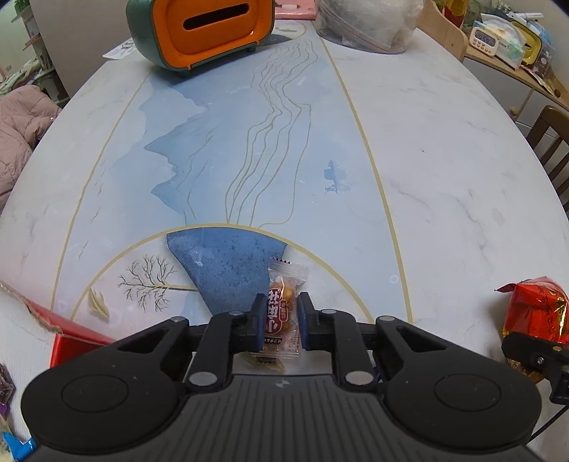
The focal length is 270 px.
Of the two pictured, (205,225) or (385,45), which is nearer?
(205,225)

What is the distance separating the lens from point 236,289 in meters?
0.17

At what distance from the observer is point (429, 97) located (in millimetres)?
288

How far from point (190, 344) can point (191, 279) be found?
0.09 meters

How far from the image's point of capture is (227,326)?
91 mm

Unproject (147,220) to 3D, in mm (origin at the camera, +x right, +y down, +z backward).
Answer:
(-110, -14, -199)

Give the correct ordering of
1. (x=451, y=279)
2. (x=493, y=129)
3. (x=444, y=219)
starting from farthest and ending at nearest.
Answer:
(x=493, y=129) → (x=444, y=219) → (x=451, y=279)

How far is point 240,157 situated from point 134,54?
0.43 meters

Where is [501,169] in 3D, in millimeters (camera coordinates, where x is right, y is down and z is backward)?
(262, -81, -230)

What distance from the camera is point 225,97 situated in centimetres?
27.7

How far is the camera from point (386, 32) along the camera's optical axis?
1.040ft

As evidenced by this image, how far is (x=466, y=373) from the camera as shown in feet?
0.17

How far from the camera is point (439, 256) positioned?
0.597ft

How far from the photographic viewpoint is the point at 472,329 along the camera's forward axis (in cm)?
15.3

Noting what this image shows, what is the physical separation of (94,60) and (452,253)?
3.648ft

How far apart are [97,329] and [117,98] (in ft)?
1.08

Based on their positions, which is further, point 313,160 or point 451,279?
point 313,160

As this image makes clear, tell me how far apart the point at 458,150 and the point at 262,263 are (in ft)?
0.81

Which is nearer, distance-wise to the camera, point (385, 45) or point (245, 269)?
point (245, 269)

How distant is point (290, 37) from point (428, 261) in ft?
1.41

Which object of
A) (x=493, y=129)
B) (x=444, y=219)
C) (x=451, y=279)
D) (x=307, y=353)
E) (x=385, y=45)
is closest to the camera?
(x=307, y=353)

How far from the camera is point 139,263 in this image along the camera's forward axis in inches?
7.14

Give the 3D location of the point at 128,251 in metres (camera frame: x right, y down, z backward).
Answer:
(-0.121, 0.011, -0.186)
